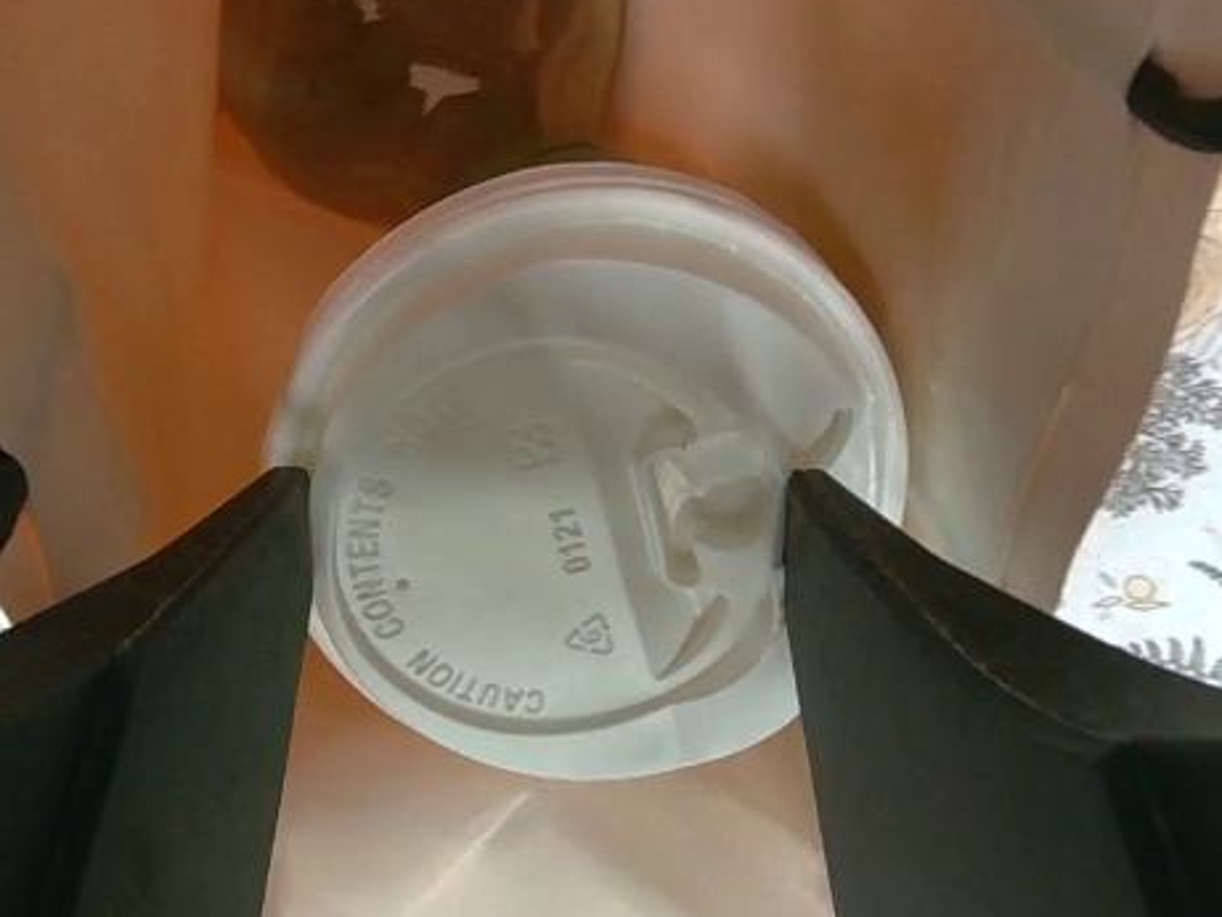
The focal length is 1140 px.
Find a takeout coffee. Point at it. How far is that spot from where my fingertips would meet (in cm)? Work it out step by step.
Where the fingertips would meet: pixel (558, 479), depth ≈ 14.9 cm
Takeout coffee: pixel (587, 483), depth ≈ 14.6 cm
Forward = object depth − fingertip depth = 14.6 − 14.9 = -0.3 cm
Right of the fingertips ≈ 0.4 cm
Down from the fingertips ≈ 0.0 cm
Straight-line distance = √(forward² + right² + down²) = √((-0.3)² + 0.4² + 0.0²) = 0.5 cm
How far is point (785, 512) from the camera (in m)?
0.145
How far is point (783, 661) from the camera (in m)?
0.155
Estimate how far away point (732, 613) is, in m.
0.152
